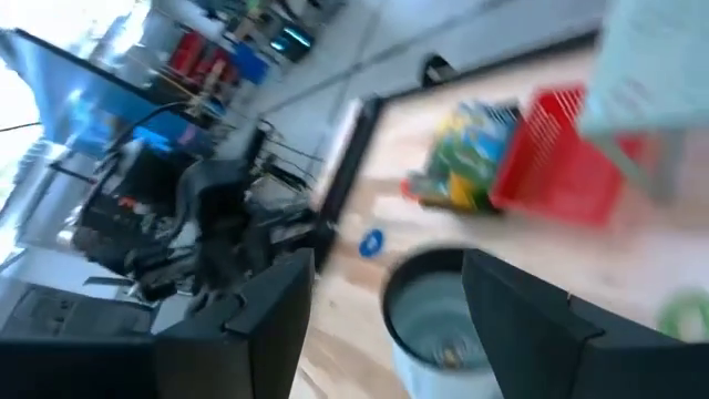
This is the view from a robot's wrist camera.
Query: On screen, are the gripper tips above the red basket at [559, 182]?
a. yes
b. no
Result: b.
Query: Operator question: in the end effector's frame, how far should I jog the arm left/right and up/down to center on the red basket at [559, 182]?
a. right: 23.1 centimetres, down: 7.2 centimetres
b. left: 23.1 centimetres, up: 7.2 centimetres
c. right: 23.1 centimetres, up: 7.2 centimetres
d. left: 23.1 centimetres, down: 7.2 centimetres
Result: a.
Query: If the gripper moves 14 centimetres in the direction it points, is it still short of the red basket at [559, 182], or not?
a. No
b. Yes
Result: b.
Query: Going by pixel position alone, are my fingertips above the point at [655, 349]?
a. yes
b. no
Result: a.
